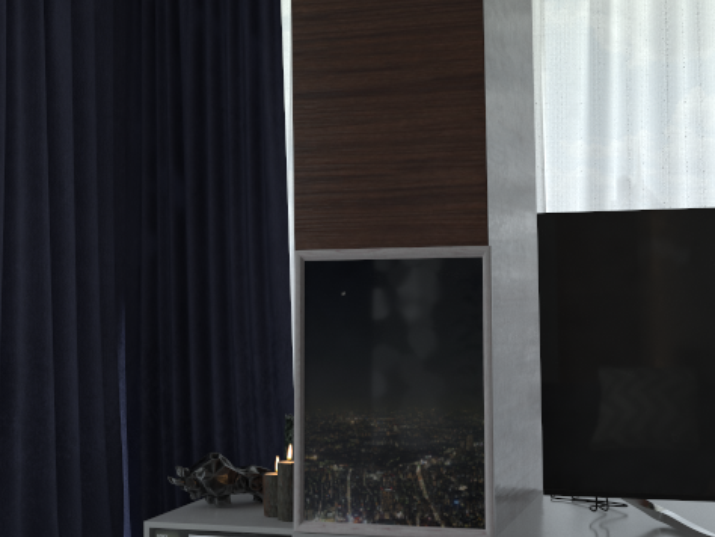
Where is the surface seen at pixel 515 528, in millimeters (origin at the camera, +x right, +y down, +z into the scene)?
(391, 648, 3377)

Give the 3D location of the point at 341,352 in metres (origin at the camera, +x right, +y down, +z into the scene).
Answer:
(-0.04, 0.21, 3.33)

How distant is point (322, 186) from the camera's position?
3.37 m

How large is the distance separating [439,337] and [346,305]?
0.82ft

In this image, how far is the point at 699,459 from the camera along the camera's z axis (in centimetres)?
326

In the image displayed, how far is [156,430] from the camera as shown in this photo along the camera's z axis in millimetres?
5073

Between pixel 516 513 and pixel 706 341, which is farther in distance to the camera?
pixel 516 513

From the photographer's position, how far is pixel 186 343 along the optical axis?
504 centimetres

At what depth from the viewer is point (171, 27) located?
16.4 ft

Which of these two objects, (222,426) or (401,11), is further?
(222,426)

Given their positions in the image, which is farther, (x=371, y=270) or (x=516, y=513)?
(x=516, y=513)

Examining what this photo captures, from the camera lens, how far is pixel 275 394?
492cm

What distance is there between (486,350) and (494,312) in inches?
4.7

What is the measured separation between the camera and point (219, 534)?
11.3ft

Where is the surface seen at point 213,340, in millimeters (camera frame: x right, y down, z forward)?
(-534, 264, 4917)

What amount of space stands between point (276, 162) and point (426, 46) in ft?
5.52

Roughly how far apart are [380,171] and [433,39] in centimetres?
35

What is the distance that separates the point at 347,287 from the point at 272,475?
1.90ft

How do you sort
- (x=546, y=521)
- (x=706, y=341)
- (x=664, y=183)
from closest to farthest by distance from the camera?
(x=706, y=341)
(x=546, y=521)
(x=664, y=183)

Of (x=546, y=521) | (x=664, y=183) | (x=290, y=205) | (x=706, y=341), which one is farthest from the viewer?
(x=290, y=205)

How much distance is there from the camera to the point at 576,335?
334 cm

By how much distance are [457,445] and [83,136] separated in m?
2.13

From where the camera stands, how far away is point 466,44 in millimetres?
3273
